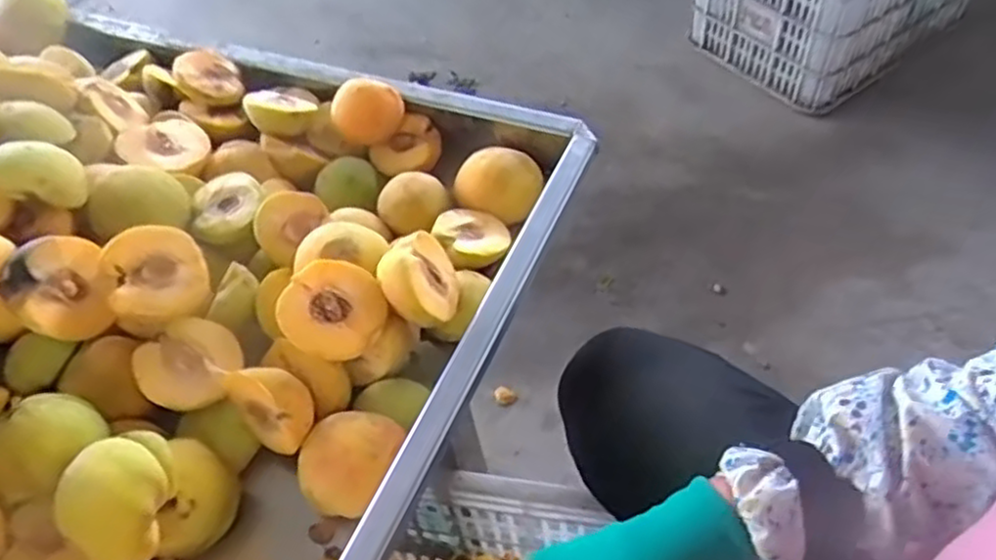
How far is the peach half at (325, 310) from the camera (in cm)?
48.0
